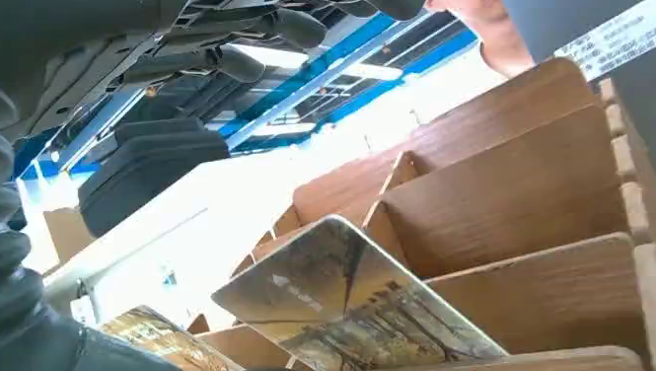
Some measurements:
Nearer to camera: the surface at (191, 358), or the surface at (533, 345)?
surface at (533, 345)
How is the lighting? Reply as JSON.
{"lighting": "bright", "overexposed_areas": true}
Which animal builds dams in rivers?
Beavers build dams in rivers using branches and mud.
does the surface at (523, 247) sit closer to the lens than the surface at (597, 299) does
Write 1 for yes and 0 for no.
0
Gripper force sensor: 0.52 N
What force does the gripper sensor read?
The gripper force sensor reads 0.52 N.
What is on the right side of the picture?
A wooden rack with compartments
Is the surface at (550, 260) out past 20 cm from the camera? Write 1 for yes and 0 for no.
0
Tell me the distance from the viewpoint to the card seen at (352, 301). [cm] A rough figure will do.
9
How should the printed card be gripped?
Gently by its edges, without bending it
